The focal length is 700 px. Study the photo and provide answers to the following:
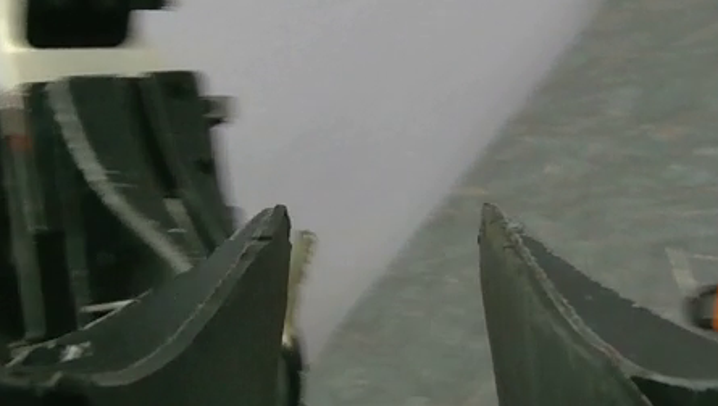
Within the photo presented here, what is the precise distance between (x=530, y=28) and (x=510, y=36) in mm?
32

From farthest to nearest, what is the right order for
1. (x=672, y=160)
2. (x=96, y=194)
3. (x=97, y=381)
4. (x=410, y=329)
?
1. (x=410, y=329)
2. (x=672, y=160)
3. (x=96, y=194)
4. (x=97, y=381)

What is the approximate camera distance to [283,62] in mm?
805

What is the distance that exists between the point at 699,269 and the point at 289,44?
20.14 inches

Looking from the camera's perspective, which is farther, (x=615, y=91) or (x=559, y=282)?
(x=615, y=91)

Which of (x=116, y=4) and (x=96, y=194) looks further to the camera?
(x=116, y=4)

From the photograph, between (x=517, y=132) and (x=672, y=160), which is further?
(x=517, y=132)

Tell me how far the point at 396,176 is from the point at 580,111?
25.1 centimetres

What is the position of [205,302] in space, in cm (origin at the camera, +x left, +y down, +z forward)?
(2.0, 1.3, 9.5)

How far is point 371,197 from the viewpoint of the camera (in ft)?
2.86

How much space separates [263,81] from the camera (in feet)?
2.63

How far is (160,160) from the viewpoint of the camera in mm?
235

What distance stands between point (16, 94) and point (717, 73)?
22.36 inches

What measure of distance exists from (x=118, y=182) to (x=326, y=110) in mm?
623

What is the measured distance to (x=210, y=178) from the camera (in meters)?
0.24

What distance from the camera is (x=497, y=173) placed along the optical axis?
2.527 feet

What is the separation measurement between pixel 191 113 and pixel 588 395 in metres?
0.20

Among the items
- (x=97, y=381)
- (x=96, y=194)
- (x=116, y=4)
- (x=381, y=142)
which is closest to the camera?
(x=97, y=381)

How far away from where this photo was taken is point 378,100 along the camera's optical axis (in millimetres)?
853

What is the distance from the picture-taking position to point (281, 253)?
0.438 feet

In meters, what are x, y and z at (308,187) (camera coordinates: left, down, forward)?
(0.059, -0.020, 0.843)

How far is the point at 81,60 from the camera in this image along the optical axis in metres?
0.25

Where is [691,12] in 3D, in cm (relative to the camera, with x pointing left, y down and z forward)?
(-34.3, -19.7, 68.7)
